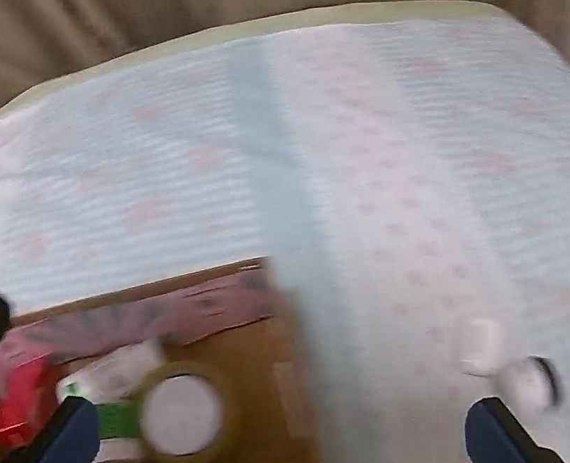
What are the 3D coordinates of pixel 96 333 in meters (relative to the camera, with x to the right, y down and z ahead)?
(-0.184, 0.097, 0.389)

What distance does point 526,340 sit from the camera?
352mm

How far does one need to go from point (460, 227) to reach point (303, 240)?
0.553 feet

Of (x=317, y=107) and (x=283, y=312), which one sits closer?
(x=283, y=312)

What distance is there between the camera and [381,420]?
336mm

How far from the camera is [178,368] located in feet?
1.20

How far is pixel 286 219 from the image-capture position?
481mm

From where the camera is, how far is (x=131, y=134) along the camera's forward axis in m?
0.63

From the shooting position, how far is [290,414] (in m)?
0.35

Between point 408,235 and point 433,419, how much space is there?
190 mm

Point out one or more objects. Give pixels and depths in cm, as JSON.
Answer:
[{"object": "box", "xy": [279, 430], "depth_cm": 34.3}, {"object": "small bottle", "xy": [533, 383], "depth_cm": 32.6}]

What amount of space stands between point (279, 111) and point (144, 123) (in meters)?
0.21

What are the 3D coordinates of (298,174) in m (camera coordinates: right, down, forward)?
(0.016, -0.068, 0.516)

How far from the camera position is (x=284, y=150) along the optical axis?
54.5 cm

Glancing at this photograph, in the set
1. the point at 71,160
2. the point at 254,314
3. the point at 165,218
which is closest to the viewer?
the point at 254,314

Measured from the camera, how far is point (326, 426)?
0.34 m

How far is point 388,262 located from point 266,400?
18.0 cm

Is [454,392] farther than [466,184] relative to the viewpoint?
No
